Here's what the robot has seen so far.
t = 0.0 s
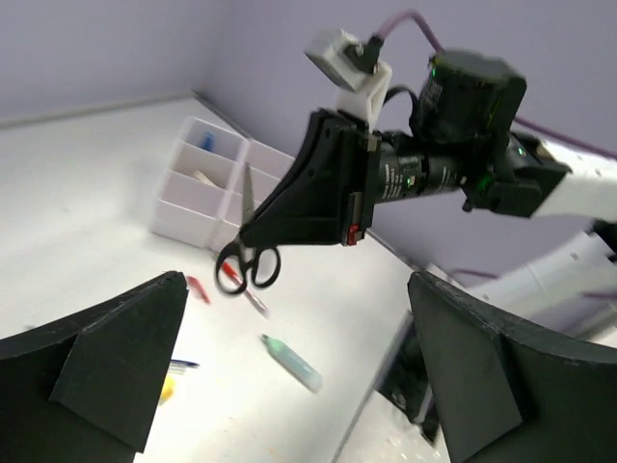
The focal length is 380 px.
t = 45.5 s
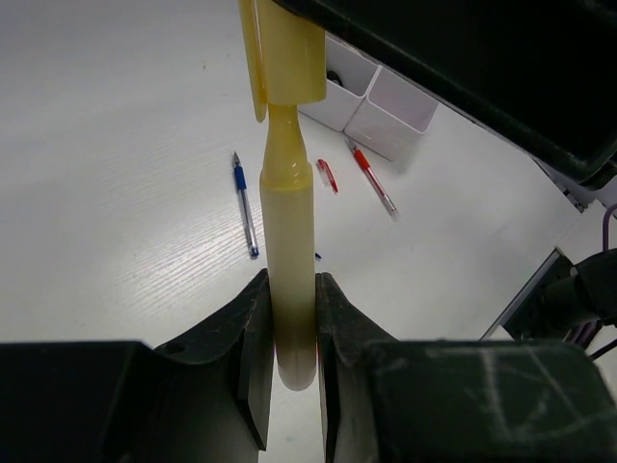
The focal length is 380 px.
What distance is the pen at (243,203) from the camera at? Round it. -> About 44 centimetres.
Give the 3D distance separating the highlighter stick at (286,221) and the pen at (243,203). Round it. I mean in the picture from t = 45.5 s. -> My estimate is 35 centimetres.
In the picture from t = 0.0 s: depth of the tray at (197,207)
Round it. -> 60 centimetres from the camera.
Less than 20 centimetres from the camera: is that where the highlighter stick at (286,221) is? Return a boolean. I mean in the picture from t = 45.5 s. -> True
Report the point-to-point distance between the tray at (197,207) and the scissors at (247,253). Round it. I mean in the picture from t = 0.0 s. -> I'd say 32 centimetres.
